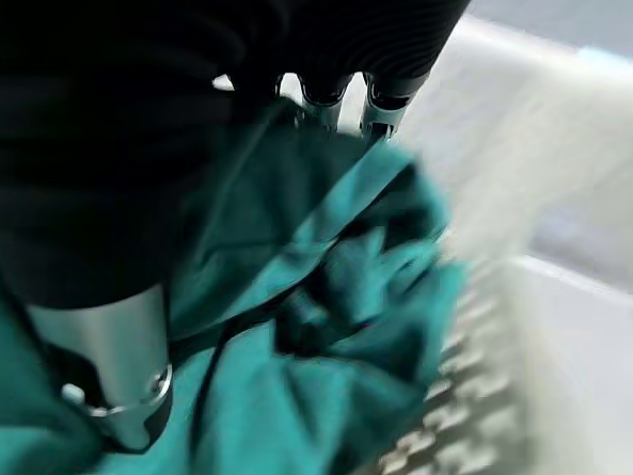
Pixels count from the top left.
Where along the depth axis is point [162, 375], counting from the camera? -> Approx. 6.1 cm.
Give the depth of point [186, 352] relative to the camera. -> Approx. 9.3 cm.
From the camera, how far is point [621, 114]? -> Approx. 20.3 cm.
Q: distance between point [621, 114] and point [147, 385]? -> Approx. 27.0 cm.
